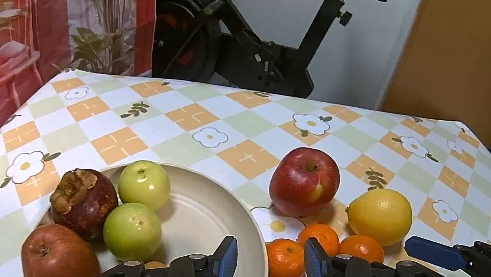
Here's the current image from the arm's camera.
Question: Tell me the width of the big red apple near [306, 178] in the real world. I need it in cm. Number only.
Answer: 5.8

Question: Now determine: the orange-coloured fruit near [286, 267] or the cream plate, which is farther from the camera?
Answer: cream plate

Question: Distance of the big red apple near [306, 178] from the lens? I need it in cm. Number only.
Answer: 25.3

